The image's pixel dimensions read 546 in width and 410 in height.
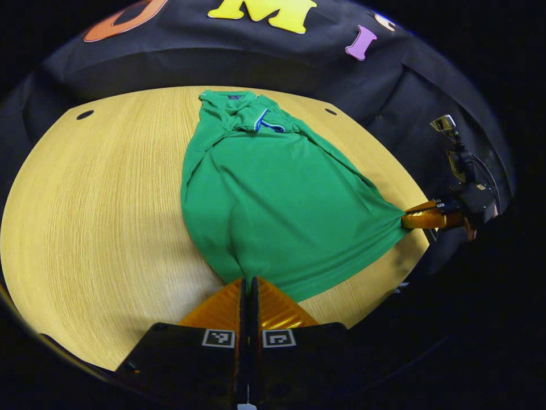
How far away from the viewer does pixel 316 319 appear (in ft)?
0.501

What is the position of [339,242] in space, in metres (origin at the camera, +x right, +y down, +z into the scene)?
(0.086, 0.054, 0.216)

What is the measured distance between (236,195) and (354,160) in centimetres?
29.8

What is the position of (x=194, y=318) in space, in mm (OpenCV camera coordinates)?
(-42, 74, 77)

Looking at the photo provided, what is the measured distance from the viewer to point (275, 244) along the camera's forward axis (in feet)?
0.618

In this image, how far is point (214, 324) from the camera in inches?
2.90

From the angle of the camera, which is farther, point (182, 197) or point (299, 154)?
point (299, 154)

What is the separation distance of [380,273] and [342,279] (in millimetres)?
80

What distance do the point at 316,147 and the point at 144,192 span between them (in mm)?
310

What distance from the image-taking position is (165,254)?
0.145m

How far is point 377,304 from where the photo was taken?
0.599ft

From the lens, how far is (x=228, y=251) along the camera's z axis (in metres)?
0.168

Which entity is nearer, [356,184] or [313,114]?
[356,184]

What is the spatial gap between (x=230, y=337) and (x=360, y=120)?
1138 mm

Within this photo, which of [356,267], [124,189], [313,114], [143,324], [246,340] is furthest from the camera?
[313,114]

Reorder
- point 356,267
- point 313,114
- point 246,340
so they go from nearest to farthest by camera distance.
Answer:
point 246,340 → point 356,267 → point 313,114

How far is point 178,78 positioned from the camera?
0.385 meters

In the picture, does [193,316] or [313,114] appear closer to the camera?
[193,316]

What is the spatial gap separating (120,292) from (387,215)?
390 mm

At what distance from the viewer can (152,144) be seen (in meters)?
0.222

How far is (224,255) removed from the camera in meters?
0.164

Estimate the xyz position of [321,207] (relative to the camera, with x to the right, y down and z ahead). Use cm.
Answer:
(6.6, 0.4, 24.4)

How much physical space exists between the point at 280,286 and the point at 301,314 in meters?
0.077
